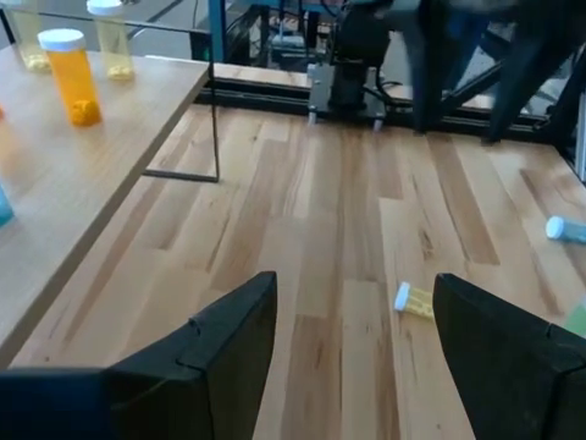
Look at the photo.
How far ahead along the tool axis is the yellow bottle located at (62,42) from the TCP (cm)? -> 18.1
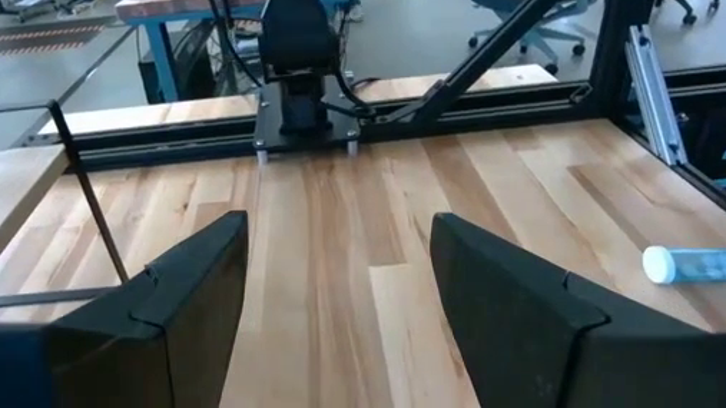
How far ahead along the tool axis is the white cap located at (657,264) from the TCP (cm)? -> 19.6
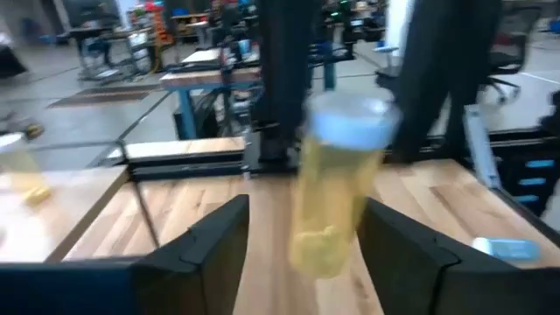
How far ahead along the tool axis is the yellow bottle located at (20,167) from the TCP (cm)? -> 14.3
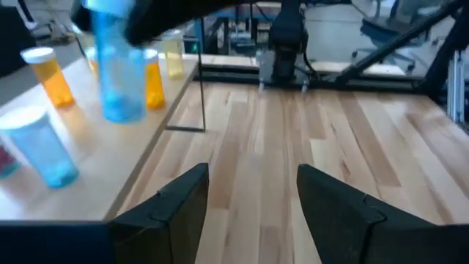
How far ahead along the tool axis is the yellow bottle located at (155,94) from the TCP (cm)? -> 16.9
